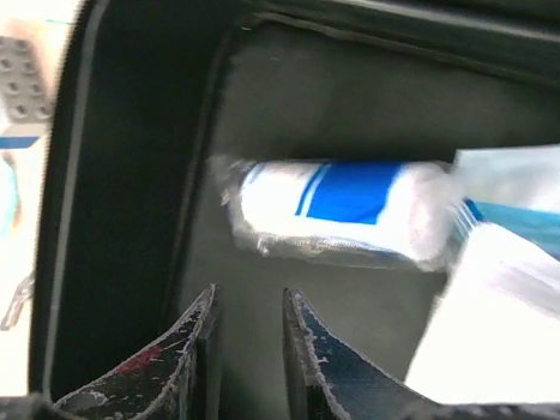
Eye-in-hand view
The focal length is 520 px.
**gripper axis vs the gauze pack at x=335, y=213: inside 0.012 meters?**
no

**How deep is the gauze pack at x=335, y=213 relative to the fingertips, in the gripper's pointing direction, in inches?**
About 1.5 inches.

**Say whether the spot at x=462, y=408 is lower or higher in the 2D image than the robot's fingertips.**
Lower.

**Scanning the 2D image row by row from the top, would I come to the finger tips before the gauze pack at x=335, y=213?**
No.

